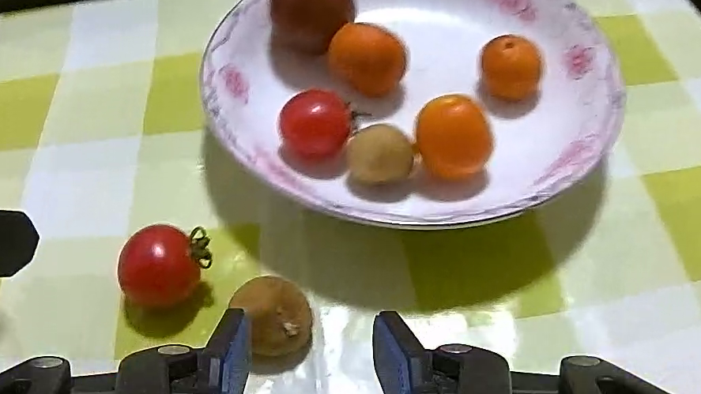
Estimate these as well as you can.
Prompt: Which way would a fan aimed from the small orange at (452, 129) at the dark fruit at (311, 1) push the air, left or right as seen by the camera?
Options: right | left
Response: left

Prompt: If the dark fruit at (311, 1) were knocked directly away from the small orange at (452, 129), would it slide toward the right or left edge of the picture?
Options: left | right
Response: left

Prompt: Suppose the image is a map with north at the bottom. Is the small orange at (452, 129) north of the dark fruit at (311, 1)?
Options: no | yes
Response: yes

